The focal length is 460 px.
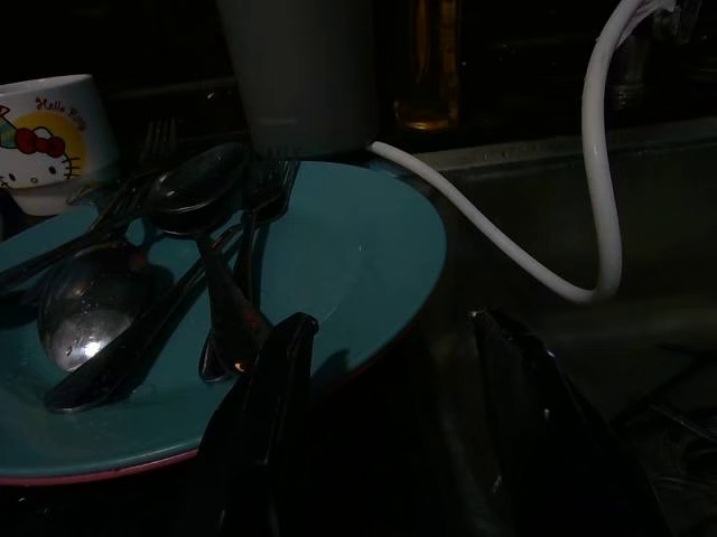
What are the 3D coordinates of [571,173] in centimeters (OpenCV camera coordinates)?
(18.7, -8.0, 39.0)

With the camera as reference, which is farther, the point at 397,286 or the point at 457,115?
the point at 457,115

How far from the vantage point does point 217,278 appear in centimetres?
19.2

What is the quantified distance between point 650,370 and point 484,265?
20.9 cm

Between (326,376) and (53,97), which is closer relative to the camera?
(326,376)

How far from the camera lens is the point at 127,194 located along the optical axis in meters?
0.274

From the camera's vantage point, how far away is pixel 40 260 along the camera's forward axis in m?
0.208

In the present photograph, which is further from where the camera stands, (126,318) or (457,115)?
(457,115)

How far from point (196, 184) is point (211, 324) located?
0.363 ft

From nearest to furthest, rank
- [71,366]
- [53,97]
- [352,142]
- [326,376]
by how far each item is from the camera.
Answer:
[326,376]
[71,366]
[53,97]
[352,142]

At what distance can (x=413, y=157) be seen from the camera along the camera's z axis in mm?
377

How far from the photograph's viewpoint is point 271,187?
10.69 inches

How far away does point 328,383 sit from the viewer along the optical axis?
4.89 inches

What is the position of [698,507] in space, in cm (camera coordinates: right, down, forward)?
(26.1, 18.3, 34.2)

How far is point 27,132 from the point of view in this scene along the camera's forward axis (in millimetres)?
293

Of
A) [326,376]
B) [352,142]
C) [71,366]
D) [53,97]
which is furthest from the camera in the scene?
[352,142]

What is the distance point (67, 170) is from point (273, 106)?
150 mm

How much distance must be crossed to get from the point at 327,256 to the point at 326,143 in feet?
0.556

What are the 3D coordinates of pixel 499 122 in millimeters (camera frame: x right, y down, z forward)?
(131, -132, 414)

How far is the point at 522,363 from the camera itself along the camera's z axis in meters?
0.082

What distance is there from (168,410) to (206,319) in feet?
0.178

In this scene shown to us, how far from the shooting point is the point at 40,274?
0.681 feet
